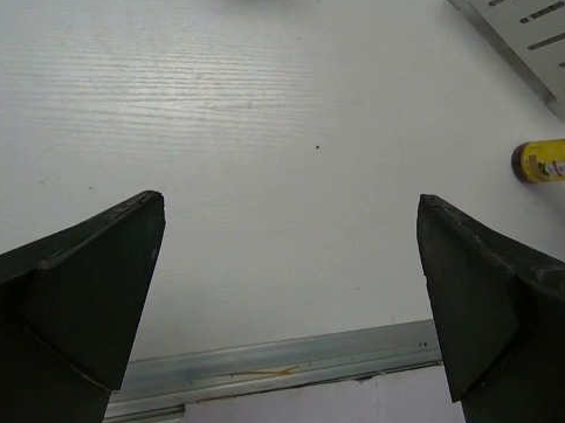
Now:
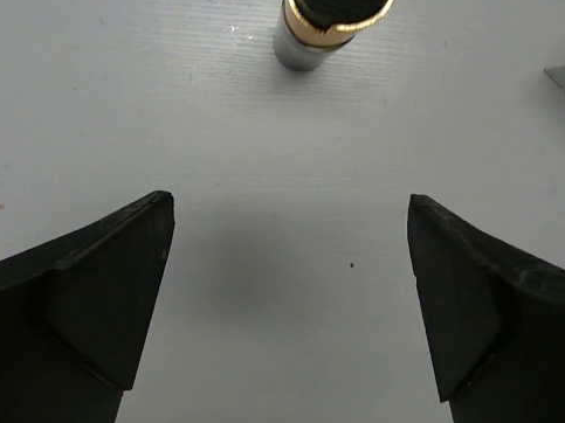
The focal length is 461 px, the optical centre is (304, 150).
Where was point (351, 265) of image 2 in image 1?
[317, 147]
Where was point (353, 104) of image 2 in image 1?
[309, 12]
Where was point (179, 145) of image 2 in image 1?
[163, 39]
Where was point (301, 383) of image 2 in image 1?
[282, 258]
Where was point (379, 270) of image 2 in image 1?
[341, 151]
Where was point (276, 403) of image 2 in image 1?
[261, 280]
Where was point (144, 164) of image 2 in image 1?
[130, 54]
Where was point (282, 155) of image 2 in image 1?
[254, 52]
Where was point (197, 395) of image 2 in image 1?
[186, 277]
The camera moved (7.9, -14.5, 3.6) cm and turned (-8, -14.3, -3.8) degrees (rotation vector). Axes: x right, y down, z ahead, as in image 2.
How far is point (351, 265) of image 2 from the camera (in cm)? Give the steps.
Same point in image 1: (317, 147)
Lens distortion: small
Without the rotation = (317, 147) rotated by (8, 14.3, 3.8) degrees = (439, 85)
Parallax in y = 85 − 265 = -180 px
Pixels from centre = 85 − 150 = -65 px
Depth = (focal length × move down − pixels from centre × move ahead) ÷ parallax = (461 × (-14.5) − (-65) × 3.6) ÷ (-180) = (-6684.5 − (-234)) ÷ (-180) = -6450.5 ÷ (-180) = 35.8 cm
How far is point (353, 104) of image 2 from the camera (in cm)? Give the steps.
Same point in image 1: (309, 12)
Lens distortion: small
Without the rotation = (309, 12) rotated by (8, 14.3, 3.8) degrees = (443, -64)
Parallax in y = -64 − 104 = -168 px
Pixels from centre = -64 − 150 = -214 px
Depth = (focal length × move down − pixels from centre × move ahead) ÷ parallax = (461 × (-14.5) − (-214) × 3.6) ÷ (-168) = (-6684.5 − (-770.4)) ÷ (-168) = -5914.1 ÷ (-168) = 35.2 cm
